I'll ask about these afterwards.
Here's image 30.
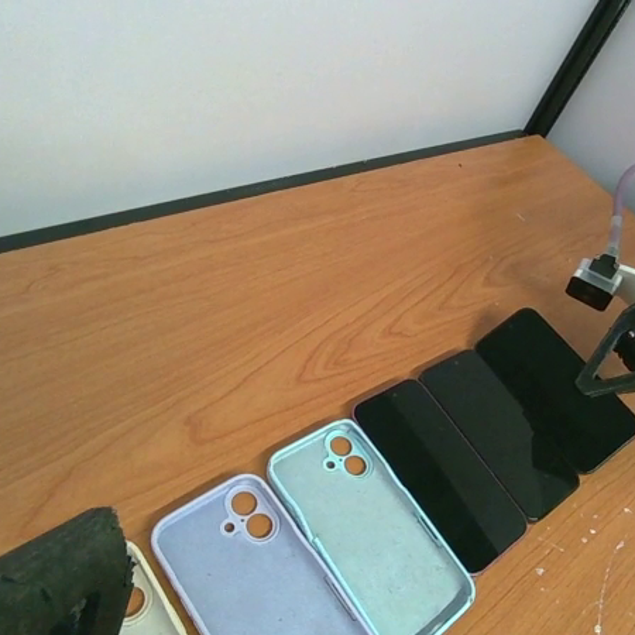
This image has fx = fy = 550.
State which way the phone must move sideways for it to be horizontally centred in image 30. left
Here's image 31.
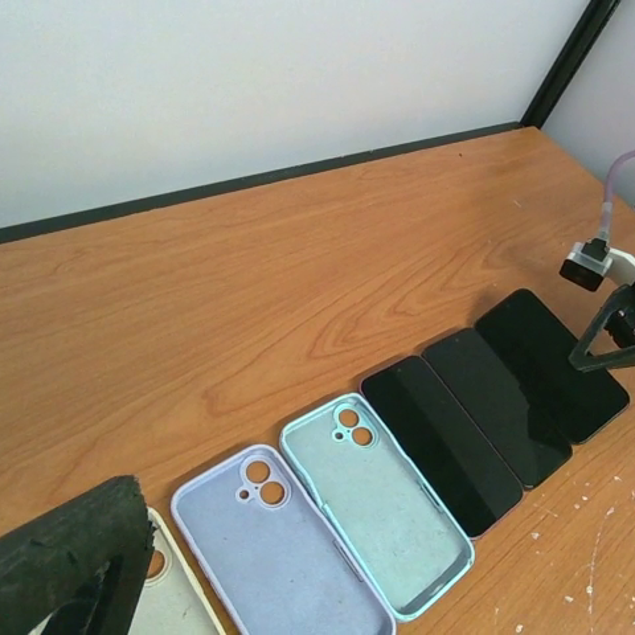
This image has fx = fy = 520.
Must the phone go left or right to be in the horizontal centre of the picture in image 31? left
